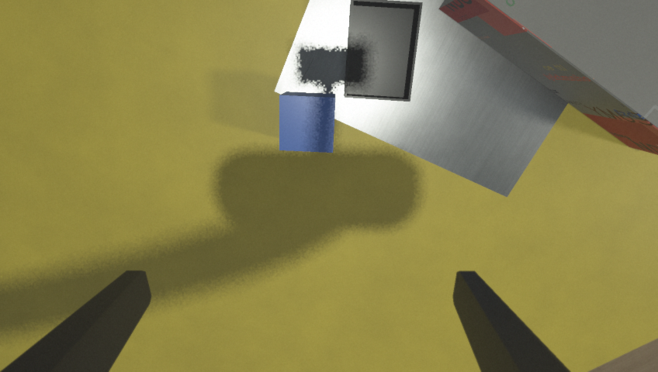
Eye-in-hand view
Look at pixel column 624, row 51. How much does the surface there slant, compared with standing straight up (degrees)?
90
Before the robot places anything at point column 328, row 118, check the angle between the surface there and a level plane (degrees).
0
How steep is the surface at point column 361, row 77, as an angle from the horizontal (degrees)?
0
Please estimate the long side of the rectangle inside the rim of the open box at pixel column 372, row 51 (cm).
6
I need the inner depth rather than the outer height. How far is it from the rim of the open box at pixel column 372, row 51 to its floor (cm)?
2
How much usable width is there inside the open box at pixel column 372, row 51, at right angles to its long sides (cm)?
5
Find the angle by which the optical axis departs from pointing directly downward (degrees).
18
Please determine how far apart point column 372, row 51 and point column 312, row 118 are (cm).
8
